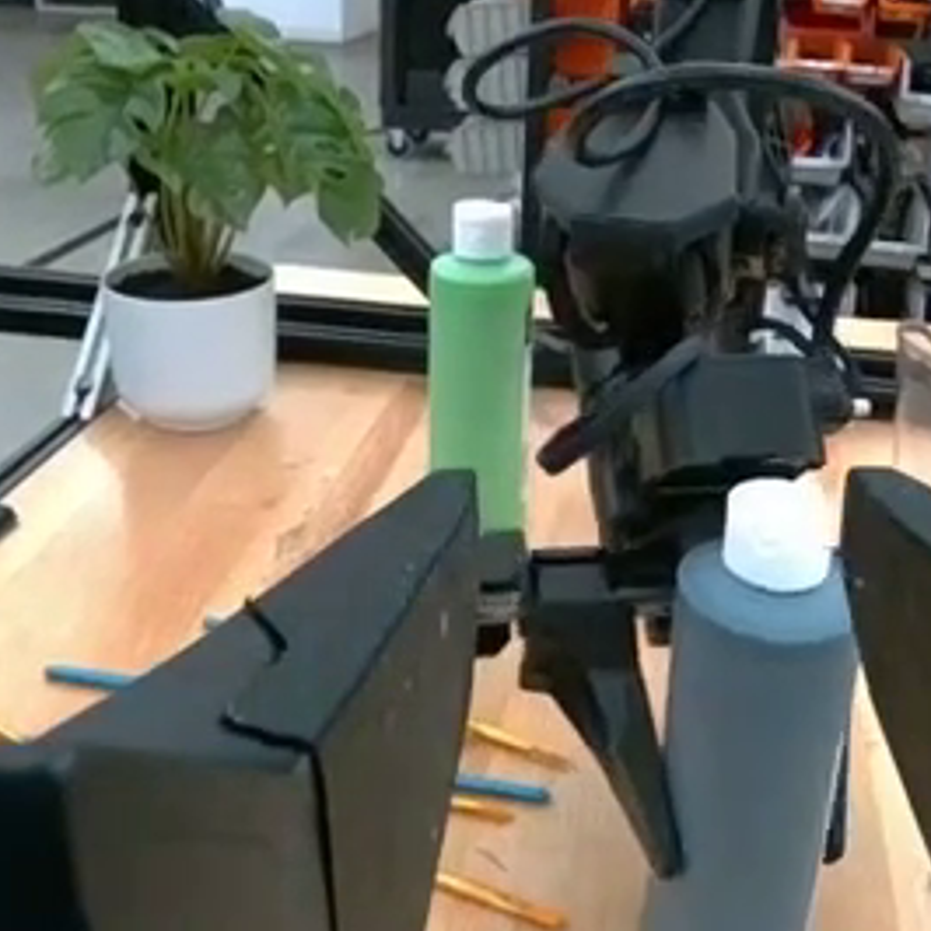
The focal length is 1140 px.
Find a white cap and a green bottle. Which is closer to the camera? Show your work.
White cap: pixel (771, 537), depth ≈ 28.0 cm
Green bottle: pixel (484, 274), depth ≈ 51.8 cm
Depths: 28.0 < 51.8
Answer: white cap
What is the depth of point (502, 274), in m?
0.519
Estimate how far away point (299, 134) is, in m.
0.622
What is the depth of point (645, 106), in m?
0.372
